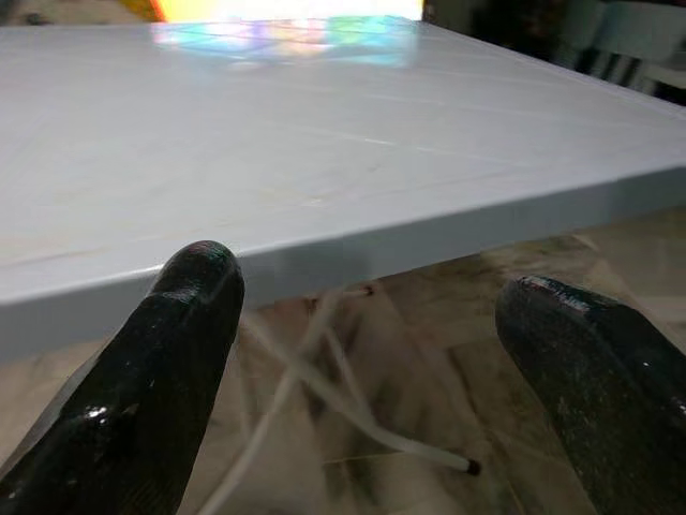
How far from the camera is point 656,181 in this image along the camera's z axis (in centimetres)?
30.8

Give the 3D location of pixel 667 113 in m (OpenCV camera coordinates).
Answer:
(0.284, -0.130, 0.392)

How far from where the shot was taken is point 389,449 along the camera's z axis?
87.5cm

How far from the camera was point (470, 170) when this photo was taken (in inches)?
12.07

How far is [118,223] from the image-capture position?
0.265 meters

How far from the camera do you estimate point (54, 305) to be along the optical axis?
0.229 meters

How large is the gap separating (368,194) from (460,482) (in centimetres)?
75.0

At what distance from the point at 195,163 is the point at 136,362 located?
0.291 meters

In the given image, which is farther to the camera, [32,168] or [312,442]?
[312,442]

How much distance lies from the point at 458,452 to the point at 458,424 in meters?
0.058

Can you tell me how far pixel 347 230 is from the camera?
252mm

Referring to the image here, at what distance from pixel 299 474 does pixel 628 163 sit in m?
0.776

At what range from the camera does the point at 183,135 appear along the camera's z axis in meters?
0.368

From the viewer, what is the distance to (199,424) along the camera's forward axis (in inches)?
3.10

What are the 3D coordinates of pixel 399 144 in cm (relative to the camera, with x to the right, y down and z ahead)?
(4.0, -9.0, 34.5)

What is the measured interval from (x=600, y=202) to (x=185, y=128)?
333mm

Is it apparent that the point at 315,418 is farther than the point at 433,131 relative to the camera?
Yes

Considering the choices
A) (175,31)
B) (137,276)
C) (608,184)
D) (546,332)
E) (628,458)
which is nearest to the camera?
(628,458)

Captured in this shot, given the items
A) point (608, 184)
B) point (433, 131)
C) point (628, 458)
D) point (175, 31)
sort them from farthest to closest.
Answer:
1. point (175, 31)
2. point (433, 131)
3. point (608, 184)
4. point (628, 458)

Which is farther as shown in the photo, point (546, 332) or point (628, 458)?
point (546, 332)

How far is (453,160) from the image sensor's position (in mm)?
320

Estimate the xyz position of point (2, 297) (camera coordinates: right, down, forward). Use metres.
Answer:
(-0.174, 0.020, 0.220)

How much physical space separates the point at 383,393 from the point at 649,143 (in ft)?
2.467
